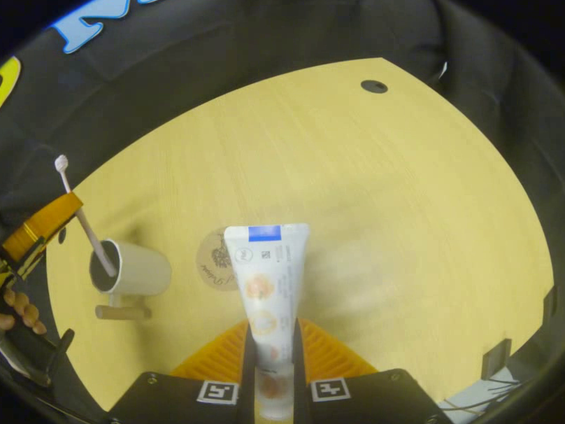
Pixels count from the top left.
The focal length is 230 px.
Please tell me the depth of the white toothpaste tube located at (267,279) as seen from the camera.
4.0 inches
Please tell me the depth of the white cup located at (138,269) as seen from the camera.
9.1 inches
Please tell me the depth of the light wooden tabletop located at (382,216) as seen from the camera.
10.9 inches
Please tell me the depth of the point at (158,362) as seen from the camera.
9.5 inches
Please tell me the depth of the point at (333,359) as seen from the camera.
3.3 inches
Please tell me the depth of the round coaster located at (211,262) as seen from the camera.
11.6 inches
